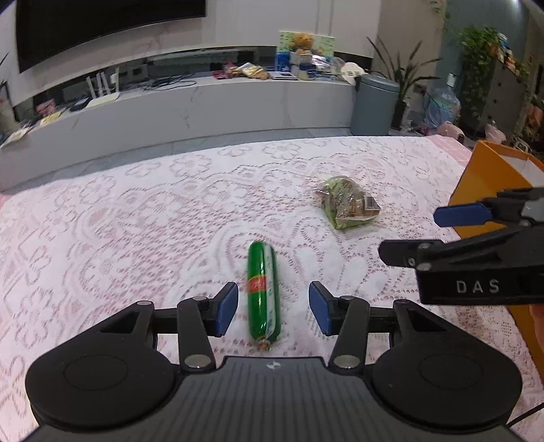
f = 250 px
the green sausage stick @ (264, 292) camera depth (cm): 17.1
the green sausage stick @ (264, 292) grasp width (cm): 2.1
